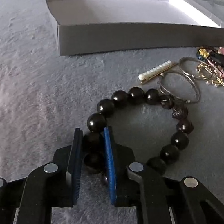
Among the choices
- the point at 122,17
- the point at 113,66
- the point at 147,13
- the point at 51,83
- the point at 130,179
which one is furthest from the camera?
the point at 147,13

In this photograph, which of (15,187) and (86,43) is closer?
(15,187)

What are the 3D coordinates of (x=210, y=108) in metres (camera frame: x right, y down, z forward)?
(0.100, -0.001, 0.162)

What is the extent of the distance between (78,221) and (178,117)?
108 millimetres

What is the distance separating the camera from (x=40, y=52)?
176mm

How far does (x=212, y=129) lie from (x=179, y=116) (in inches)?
1.54

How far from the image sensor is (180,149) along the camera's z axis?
0.404 ft

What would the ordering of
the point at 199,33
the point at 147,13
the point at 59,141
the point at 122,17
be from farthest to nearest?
the point at 147,13 → the point at 122,17 → the point at 199,33 → the point at 59,141

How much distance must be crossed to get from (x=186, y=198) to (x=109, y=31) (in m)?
0.157

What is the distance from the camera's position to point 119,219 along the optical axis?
9.4cm

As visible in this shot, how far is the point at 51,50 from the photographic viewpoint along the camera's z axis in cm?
18.0

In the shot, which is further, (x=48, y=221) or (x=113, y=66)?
(x=113, y=66)

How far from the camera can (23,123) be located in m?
0.122

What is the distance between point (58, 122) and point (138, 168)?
75mm

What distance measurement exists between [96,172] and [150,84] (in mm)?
100

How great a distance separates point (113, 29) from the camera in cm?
16.4

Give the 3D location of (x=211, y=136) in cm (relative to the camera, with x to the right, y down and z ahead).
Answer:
(8.8, 2.4, 14.1)

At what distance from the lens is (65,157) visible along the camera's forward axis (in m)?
0.087

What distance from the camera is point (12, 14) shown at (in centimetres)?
22.6

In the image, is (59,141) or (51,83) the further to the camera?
(51,83)

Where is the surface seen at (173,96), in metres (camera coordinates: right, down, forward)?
(0.059, -0.014, 0.163)

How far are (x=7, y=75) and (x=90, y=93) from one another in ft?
0.274

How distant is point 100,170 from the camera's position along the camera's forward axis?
0.360 feet
